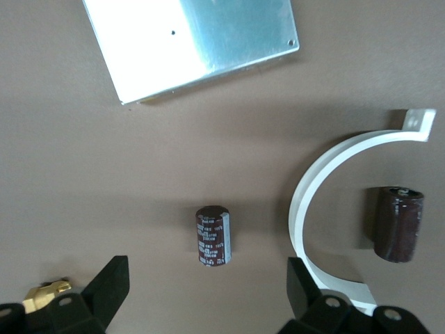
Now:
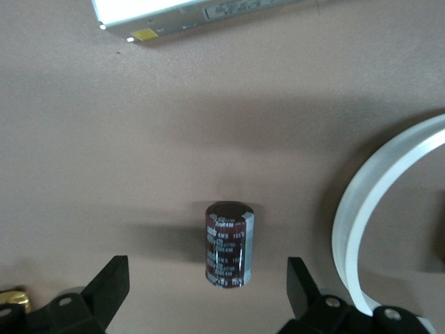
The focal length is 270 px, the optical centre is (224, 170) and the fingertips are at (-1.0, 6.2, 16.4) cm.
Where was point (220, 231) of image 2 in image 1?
[205, 226]
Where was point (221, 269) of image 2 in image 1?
[208, 253]
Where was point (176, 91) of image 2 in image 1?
[170, 132]
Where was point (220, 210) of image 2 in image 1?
[205, 212]
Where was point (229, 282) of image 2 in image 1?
[215, 261]
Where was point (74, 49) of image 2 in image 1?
[100, 109]
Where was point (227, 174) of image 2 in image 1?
[209, 186]
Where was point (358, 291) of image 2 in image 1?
[309, 264]
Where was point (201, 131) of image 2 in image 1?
[190, 158]
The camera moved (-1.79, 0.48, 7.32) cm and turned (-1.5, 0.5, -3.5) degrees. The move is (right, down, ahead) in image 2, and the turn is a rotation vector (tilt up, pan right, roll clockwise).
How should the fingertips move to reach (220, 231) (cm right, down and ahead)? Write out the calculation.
In image 1: (205, 226)
Lens distortion: small
Without the rotation = (205, 226) rotated by (1.5, -0.5, 3.5) degrees = (200, 217)
Parallax in x = 200 - 220 = -20 px
Pixels from centre = 200 - 224 = -24 px
Depth = (focal length * move right - pixels from centre * move ahead) / parallax = (270 * (-1.79) - (-24) * 7.32) / (-20) = (-483.3 - (-175.68)) / (-20) = -307.62 / (-20) = 15.4 cm
Right of the camera = (x - centre x) * depth / focal length = (220 - 224) * 15.4 / 270 = -0.2 cm
Down from the camera = (y - centre y) * depth / focal length = (231 - 170) * 15.4 / 270 = 3.5 cm
From the fingertips = (right, down, depth) - fingertips = (-0.2, 3.5, 15.4) - (-1.0, 6.2, 16.4) = (0.8, -2.7, -1.0) cm
Is that point where the fingertips would close? no
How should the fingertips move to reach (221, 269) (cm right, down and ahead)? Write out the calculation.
In image 1: (208, 253)
Lens distortion: small
Without the rotation = (208, 253) rotated by (1.5, -0.5, 3.5) degrees = (201, 244)
Parallax in y = 244 - 269 = -25 px
Pixels from centre = 244 - 170 = 74 px
Depth = (focal length * move down - pixels from centre * move ahead) / parallax = (270 * 0.48 - 74 * 7.32) / (-25) = (129.6 - 541.68) / (-25) = -412.08 / (-25) = 16.5 cm
Right of the camera = (x - centre x) * depth / focal length = (221 - 224) * 16.5 / 270 = -0.2 cm
Down from the camera = (y - centre y) * depth / focal length = (269 - 170) * 16.5 / 270 = 6.0 cm
From the fingertips = (right, down, depth) - fingertips = (-0.2, 6.0, 16.5) - (-1.0, 6.2, 16.4) = (0.8, -0.2, 0.1) cm
Is that point where the fingertips would close? yes
